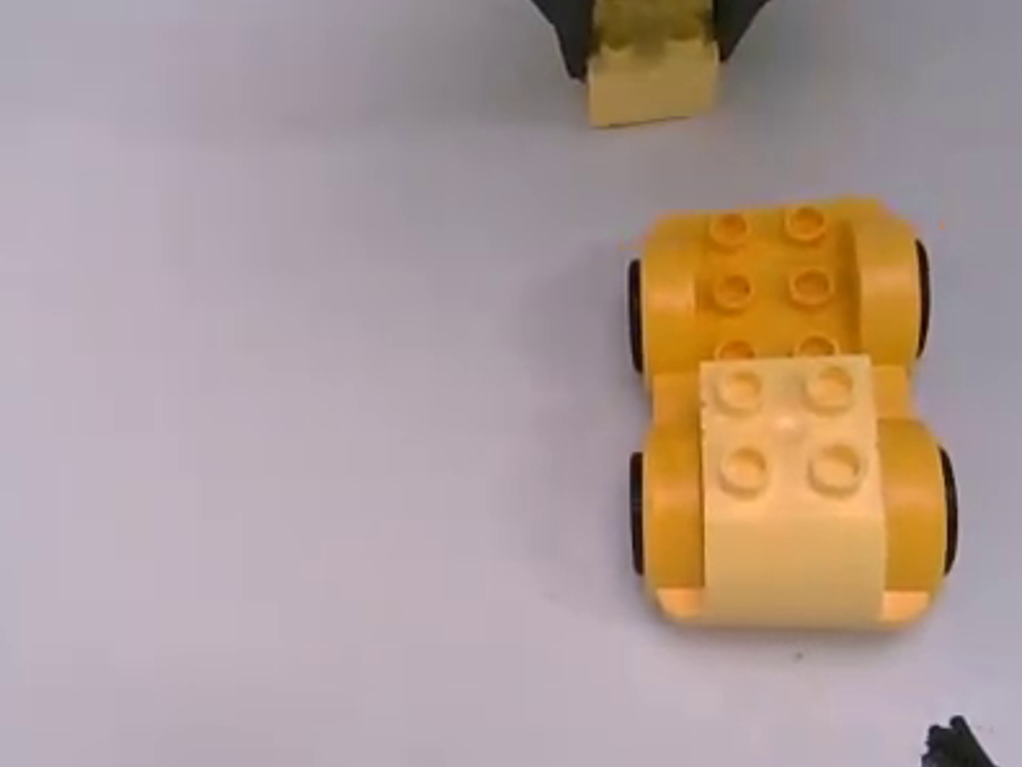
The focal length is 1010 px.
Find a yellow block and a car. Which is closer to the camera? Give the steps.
Yellow block: at (651, 47), depth ≈ 25.2 cm
Car: at (788, 419), depth ≈ 19.0 cm
Compare the depths: 19.0 < 25.2
Closer: car
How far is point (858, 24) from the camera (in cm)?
26.3
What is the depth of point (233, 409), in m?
0.27
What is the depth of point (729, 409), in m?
0.19
